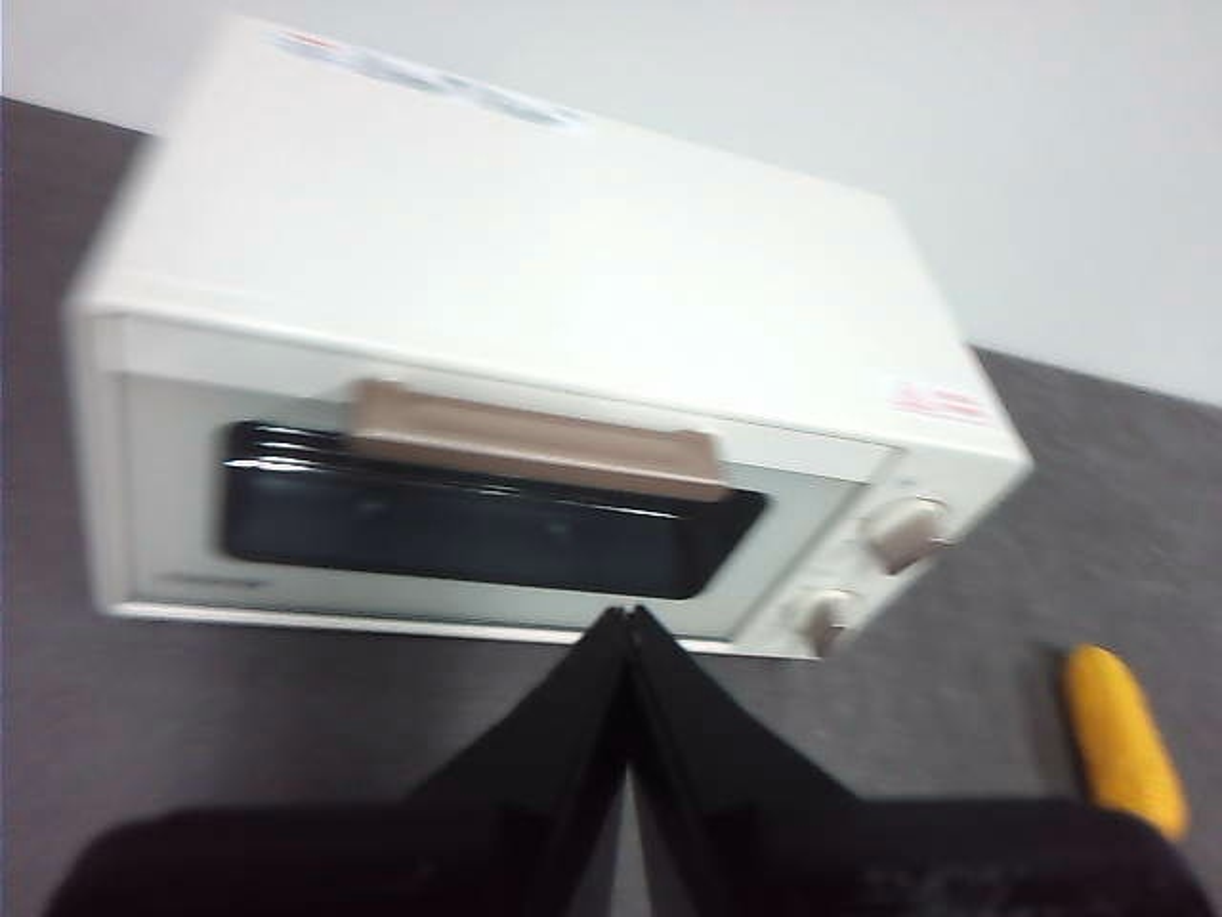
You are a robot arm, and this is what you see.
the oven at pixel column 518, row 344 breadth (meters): 0.367
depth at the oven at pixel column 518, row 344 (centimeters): 31.8
